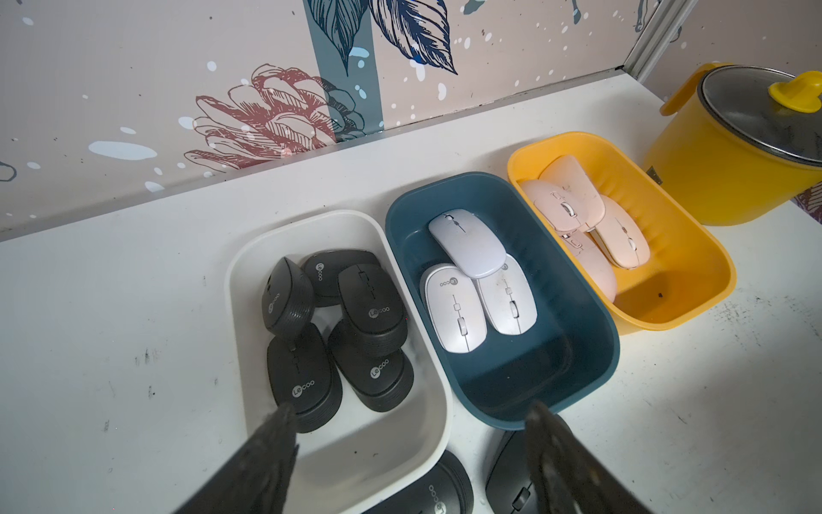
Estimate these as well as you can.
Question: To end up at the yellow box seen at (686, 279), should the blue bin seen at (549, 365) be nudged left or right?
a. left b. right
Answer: b.

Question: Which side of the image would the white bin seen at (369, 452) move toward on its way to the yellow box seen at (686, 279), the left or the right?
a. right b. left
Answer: a.

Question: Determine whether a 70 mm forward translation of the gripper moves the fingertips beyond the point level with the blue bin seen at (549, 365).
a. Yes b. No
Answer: b.

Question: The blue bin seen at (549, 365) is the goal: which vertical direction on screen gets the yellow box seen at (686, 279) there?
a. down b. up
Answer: a.

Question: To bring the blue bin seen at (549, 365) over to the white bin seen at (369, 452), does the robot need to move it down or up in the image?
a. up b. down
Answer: b.

